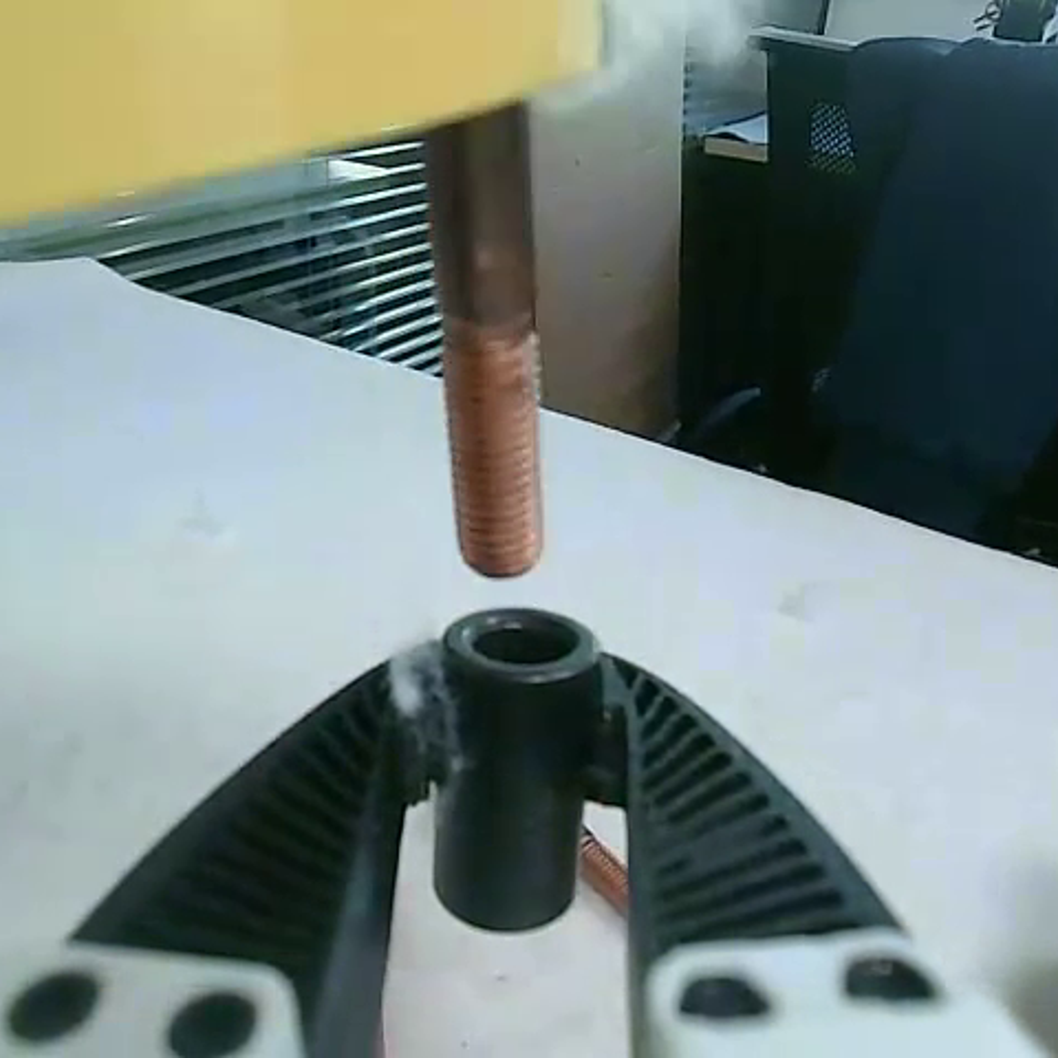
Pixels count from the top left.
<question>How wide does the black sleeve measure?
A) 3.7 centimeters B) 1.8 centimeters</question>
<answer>B) 1.8 centimeters</answer>
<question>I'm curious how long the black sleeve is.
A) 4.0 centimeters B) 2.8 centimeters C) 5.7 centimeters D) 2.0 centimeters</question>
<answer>A) 4.0 centimeters</answer>
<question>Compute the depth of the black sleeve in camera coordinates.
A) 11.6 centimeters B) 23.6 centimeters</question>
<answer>A) 11.6 centimeters</answer>
